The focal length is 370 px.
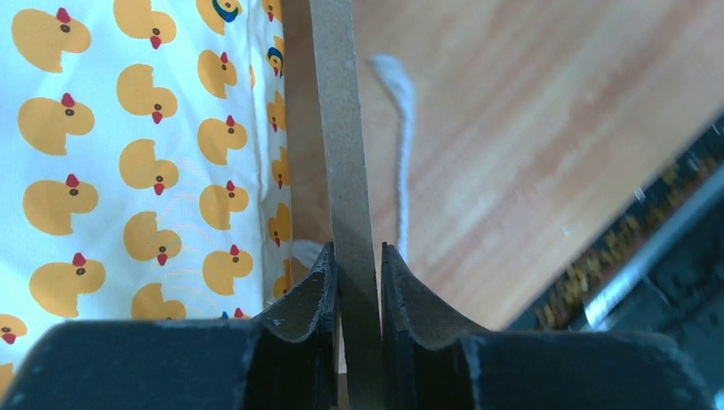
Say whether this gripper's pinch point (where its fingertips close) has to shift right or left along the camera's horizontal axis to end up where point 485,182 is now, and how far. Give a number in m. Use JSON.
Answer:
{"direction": "right", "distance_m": 0.086}

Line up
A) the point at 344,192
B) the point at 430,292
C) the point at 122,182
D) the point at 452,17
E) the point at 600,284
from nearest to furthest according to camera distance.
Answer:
the point at 430,292 → the point at 344,192 → the point at 122,182 → the point at 452,17 → the point at 600,284

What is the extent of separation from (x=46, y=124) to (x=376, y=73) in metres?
0.188

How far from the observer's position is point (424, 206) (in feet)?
0.873

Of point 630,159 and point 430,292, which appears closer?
point 430,292

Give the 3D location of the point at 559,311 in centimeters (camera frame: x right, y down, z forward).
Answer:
(15.0, 8.0, 28.7)

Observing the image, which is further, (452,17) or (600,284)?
(600,284)

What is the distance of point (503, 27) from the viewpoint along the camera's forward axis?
0.261m

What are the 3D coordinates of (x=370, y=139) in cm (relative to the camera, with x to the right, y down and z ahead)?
(0.2, -4.9, 26.3)

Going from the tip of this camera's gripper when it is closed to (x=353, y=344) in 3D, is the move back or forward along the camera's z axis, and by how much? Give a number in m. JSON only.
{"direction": "back", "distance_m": 0.034}

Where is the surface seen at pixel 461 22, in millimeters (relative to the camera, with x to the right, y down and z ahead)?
(66, -132, 261)

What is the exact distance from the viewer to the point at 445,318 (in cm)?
7.8

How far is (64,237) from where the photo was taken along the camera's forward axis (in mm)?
162

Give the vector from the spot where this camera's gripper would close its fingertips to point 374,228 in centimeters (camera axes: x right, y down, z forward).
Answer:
(0.5, -0.3, 11.6)

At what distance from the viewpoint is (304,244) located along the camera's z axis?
26.5cm

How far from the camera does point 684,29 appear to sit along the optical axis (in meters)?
0.264

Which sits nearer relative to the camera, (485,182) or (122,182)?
(122,182)

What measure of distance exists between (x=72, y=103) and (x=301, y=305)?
0.507ft

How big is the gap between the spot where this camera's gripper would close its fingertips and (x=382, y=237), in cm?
11.7

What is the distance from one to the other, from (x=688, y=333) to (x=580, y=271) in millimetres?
86

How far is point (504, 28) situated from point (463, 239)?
15.4 centimetres

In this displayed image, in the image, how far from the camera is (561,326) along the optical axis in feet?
0.925

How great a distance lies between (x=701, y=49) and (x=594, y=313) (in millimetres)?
207

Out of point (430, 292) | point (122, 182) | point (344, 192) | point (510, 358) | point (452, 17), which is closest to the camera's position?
point (510, 358)

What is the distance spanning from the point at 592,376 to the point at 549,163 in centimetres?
26.4

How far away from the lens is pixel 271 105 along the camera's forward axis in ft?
0.713

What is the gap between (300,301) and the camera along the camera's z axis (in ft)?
0.287
